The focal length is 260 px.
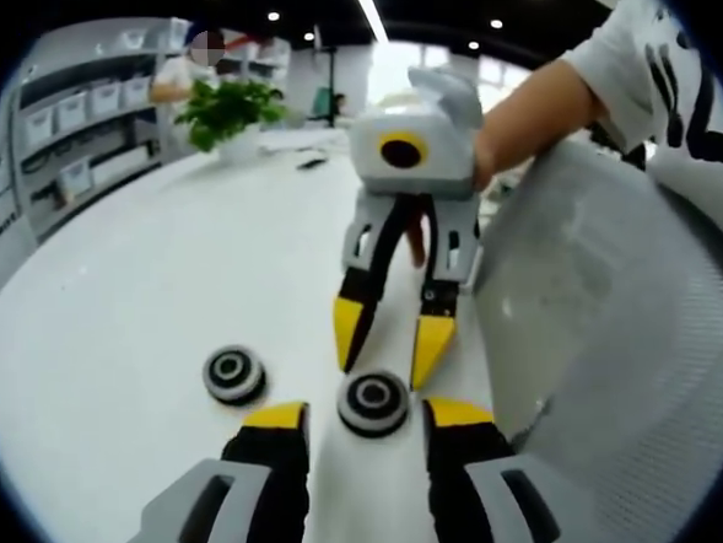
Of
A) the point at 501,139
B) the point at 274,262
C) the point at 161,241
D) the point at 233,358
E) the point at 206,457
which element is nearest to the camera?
the point at 206,457

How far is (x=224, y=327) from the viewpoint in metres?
0.20

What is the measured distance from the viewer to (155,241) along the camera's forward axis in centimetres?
31.6

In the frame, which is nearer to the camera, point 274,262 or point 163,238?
point 274,262

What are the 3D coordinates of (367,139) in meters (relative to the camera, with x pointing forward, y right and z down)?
(0.133, 0.003, -0.074)

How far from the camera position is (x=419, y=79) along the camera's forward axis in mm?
129

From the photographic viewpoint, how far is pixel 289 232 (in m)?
0.33

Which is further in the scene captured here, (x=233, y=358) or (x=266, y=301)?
(x=266, y=301)

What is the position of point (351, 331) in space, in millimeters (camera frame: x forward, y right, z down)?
(163, -6, 38)

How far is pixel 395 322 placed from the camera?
0.21 metres

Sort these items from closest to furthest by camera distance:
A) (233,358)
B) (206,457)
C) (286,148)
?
(206,457) < (233,358) < (286,148)

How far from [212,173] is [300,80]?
393.2cm

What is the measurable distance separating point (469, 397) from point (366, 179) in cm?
16.6

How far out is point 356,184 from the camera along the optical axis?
1.689 feet

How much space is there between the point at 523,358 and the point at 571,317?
0.178ft

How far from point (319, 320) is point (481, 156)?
0.20 m

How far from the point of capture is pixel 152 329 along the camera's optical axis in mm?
181

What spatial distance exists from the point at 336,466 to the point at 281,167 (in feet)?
2.29

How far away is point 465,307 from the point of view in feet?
0.76

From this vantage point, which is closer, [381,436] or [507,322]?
[381,436]

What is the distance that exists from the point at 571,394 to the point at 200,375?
267 millimetres

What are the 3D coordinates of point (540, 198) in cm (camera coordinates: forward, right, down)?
(22.0, 18.8, -7.9)

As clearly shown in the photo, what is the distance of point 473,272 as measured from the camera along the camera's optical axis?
0.495 ft
